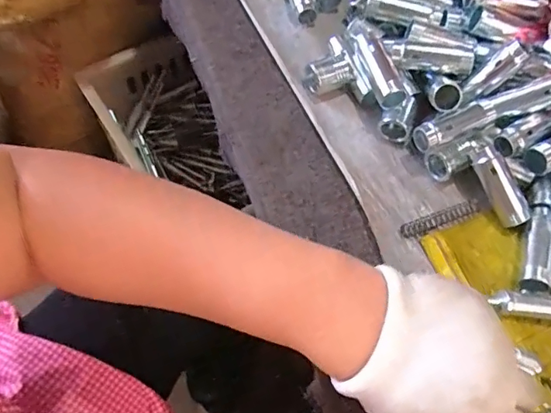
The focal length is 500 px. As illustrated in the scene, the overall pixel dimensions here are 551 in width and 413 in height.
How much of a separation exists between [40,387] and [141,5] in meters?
0.575

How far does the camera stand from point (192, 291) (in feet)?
0.935

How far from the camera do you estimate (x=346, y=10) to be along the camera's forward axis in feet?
1.644

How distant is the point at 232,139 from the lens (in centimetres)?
44.0

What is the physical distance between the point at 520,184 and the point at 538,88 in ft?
0.268

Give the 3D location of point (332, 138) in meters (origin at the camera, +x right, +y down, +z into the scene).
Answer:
(0.051, -0.061, 0.442)

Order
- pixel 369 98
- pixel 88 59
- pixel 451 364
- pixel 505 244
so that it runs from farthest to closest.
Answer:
pixel 88 59 → pixel 369 98 → pixel 505 244 → pixel 451 364

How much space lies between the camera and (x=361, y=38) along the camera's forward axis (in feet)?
1.404

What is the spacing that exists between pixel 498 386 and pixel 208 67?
1.204ft

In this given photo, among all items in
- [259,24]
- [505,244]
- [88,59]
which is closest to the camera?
[505,244]

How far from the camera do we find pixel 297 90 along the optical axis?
45.7 centimetres

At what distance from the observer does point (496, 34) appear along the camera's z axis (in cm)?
43.3

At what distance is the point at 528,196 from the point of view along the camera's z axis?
414 millimetres

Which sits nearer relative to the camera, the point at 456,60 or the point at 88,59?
the point at 456,60

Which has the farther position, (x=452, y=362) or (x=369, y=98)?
(x=369, y=98)

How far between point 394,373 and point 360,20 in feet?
1.150

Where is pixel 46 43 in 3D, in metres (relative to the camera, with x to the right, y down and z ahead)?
(-0.361, -0.258, 0.812)

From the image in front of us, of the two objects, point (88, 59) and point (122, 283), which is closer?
point (122, 283)

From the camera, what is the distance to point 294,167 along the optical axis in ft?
1.369

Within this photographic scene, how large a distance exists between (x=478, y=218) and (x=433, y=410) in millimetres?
227

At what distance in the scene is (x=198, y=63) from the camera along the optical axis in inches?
18.74

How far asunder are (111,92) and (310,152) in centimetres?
59.6

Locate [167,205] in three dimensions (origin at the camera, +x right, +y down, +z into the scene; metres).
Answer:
(-0.060, 0.000, 0.284)
